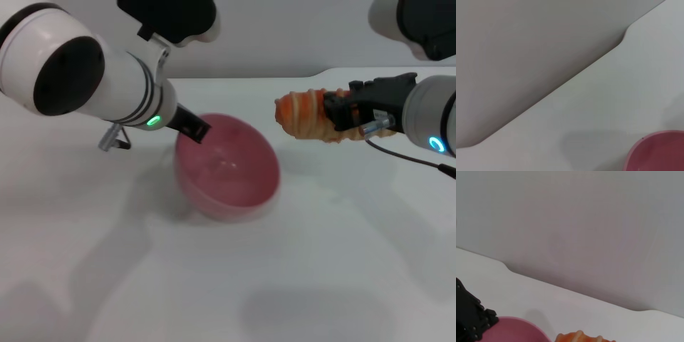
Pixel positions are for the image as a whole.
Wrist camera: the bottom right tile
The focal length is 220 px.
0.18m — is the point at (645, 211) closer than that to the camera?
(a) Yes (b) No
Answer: b
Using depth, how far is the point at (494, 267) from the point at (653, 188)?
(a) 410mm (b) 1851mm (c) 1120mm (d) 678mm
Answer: a
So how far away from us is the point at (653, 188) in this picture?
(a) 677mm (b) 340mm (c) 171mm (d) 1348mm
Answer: b
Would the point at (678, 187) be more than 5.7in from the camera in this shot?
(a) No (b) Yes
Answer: b
